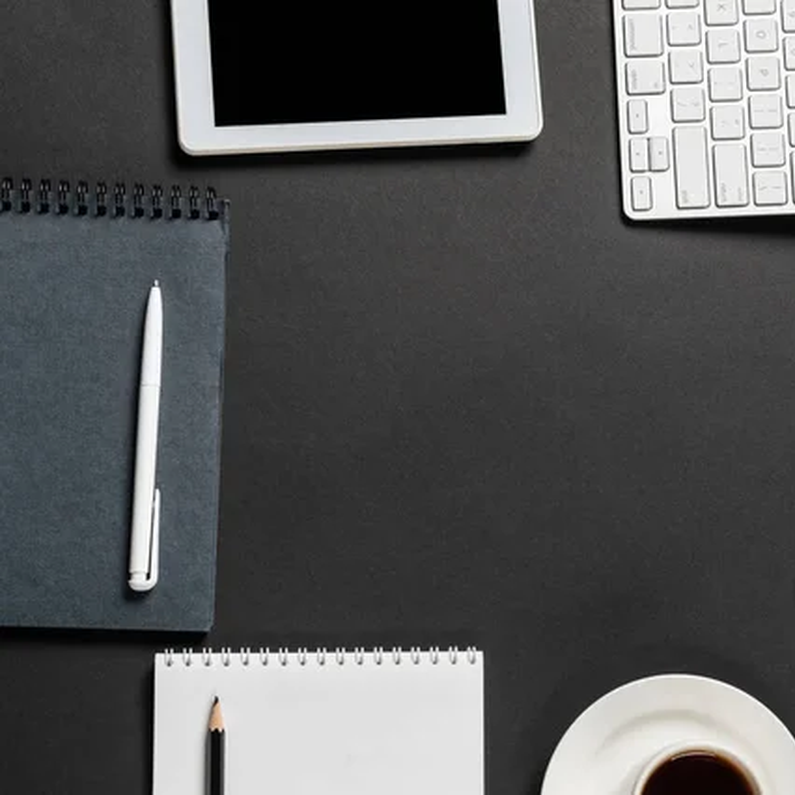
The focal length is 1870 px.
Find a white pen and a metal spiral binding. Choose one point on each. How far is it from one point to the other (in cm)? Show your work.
White pen: pixel (148, 454), depth ≈ 86.4 cm
Metal spiral binding: pixel (318, 657), depth ≈ 87.2 cm
Gap across the image ≈ 12.3 cm
Depth gap = 87.2 - 86.4 = 0.8 cm
Distance = √(gap across the image² + depth gap²) = √(12.3² + 0.8²) = 12.3 cm
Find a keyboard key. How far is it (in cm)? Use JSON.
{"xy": [691, 167], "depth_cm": 89.1}
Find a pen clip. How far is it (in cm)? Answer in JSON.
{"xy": [152, 555], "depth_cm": 86.3}
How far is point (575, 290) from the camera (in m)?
0.90
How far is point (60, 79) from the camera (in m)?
0.89
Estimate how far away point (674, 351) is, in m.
0.90
